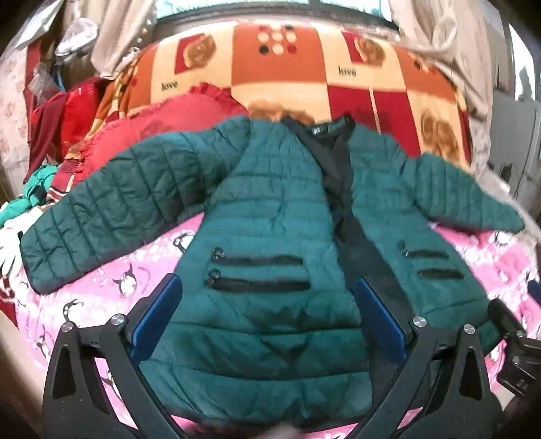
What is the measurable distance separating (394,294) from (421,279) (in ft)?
0.194

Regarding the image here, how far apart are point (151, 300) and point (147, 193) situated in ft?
0.868

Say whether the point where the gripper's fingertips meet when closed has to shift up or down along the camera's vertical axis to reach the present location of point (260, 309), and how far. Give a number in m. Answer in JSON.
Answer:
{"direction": "down", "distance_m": 0.049}

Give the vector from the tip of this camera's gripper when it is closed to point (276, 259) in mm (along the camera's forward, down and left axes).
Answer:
(119, 12, -11)

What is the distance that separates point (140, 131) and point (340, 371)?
0.539m

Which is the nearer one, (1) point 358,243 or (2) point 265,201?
(1) point 358,243

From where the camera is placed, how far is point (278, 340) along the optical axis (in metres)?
0.162

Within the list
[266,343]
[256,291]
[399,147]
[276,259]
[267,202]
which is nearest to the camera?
[266,343]

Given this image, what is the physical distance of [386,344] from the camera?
0.227ft

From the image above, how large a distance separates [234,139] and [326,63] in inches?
14.43

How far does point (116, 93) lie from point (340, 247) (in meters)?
0.777

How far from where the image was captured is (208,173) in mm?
347

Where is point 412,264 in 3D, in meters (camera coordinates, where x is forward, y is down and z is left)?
(0.236, 0.060, -0.202)

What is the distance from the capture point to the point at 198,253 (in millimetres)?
255

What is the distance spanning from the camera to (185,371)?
132 millimetres

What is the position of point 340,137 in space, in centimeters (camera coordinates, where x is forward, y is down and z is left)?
(41.2, -18.4, -16.1)

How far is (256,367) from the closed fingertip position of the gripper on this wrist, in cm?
8.9

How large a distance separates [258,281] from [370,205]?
265 mm

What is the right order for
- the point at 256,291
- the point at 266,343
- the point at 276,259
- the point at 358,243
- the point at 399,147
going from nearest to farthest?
1. the point at 266,343
2. the point at 256,291
3. the point at 276,259
4. the point at 358,243
5. the point at 399,147

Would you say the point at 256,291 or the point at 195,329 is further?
the point at 256,291

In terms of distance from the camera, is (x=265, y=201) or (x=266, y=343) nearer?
(x=266, y=343)

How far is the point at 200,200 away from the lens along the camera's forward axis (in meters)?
0.369

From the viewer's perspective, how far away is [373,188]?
1.266 feet

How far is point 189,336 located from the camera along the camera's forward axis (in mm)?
157

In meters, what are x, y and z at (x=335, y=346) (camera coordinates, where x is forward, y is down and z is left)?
(0.149, 0.109, -0.058)

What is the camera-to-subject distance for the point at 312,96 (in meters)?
0.469

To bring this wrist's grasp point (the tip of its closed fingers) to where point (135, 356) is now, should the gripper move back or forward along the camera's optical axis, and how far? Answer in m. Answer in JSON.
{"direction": "back", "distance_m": 0.076}
